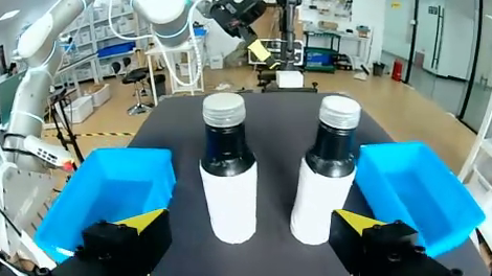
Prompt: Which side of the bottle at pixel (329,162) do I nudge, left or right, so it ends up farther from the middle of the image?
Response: left

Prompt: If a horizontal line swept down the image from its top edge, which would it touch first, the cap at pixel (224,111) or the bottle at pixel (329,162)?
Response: the cap

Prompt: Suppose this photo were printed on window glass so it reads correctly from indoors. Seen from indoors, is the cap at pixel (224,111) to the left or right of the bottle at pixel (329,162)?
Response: left

